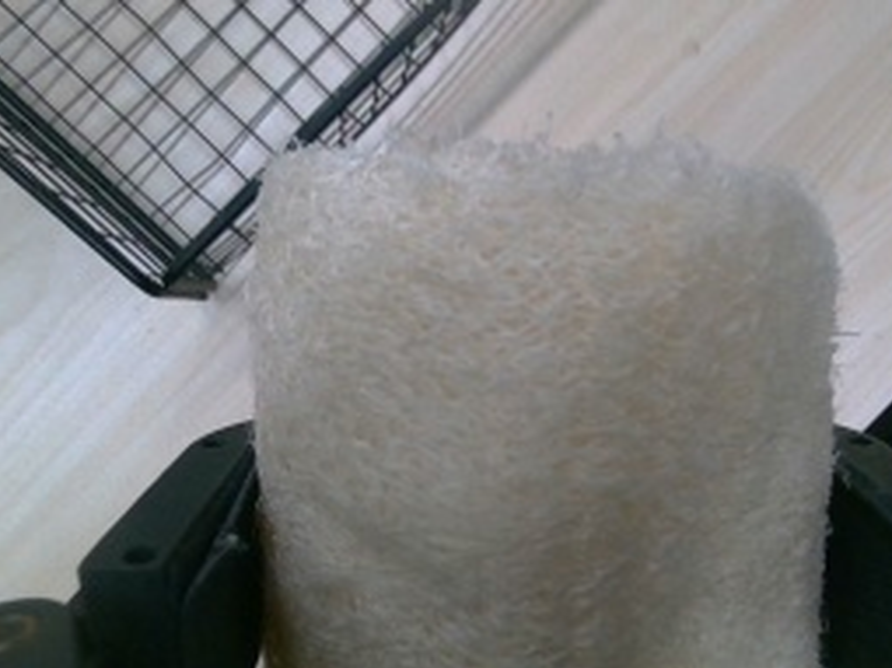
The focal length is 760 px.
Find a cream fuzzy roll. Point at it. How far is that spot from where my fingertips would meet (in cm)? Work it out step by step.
Where the fingertips would meet: pixel (519, 470), depth: about 11.4 cm
Cream fuzzy roll: pixel (543, 313), depth: about 6.4 cm
Forward = object depth - fingertip depth = 6.4 - 11.4 = -5.0 cm
Right of the fingertips: about -0.2 cm
Down from the fingertips: about -1.7 cm
Distance = sqrt(forward^2 + right^2 + down^2) = sqrt((-5.0)^2 + (-0.2)^2 + (-1.7)^2) = 5.3 cm
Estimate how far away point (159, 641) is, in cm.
6.6
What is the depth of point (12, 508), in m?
0.25
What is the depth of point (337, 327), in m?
0.07
